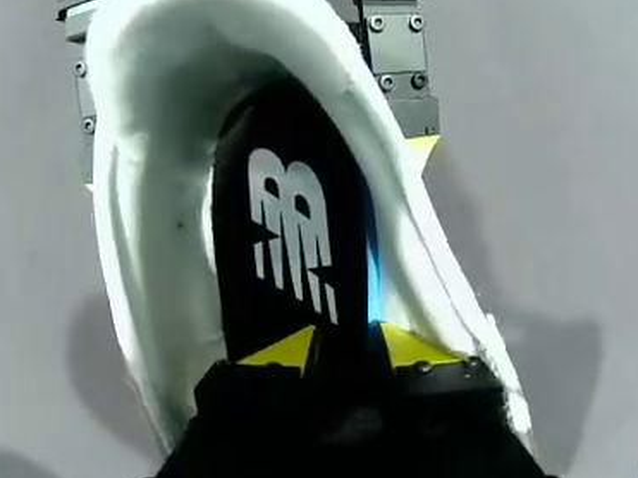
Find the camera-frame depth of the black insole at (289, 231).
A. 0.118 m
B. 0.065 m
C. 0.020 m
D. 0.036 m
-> A.
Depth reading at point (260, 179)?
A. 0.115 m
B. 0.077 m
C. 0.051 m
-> A.
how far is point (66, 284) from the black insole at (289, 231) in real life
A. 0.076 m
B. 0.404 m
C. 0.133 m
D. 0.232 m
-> C.
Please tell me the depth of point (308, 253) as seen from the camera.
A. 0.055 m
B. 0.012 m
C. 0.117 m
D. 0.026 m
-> C.
